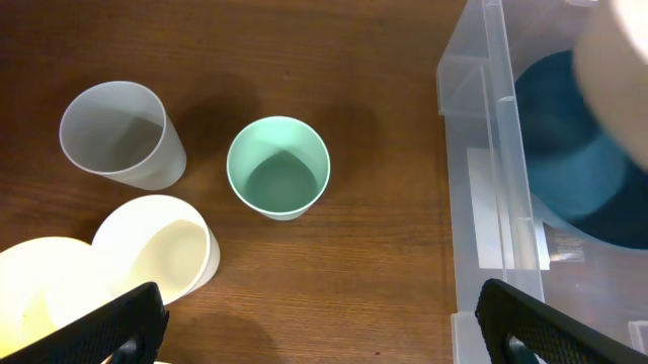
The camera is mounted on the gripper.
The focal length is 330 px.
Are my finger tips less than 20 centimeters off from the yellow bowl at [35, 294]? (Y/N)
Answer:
N
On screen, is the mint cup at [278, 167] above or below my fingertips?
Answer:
above
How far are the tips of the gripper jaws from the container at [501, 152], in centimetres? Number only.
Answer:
18.1
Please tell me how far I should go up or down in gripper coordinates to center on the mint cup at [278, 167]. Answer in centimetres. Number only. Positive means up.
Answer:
-5.8
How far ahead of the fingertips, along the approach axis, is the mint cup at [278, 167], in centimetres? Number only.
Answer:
23.0
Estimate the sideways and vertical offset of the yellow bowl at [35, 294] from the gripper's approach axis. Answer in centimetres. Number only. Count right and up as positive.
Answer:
(-24.8, -13.8)
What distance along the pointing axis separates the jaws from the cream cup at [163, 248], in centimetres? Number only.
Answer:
17.1
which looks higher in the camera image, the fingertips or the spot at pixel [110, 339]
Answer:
the fingertips
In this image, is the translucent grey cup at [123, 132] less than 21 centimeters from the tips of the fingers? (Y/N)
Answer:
N
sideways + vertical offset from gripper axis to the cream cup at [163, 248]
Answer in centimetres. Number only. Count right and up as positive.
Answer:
(-14.7, -11.3)
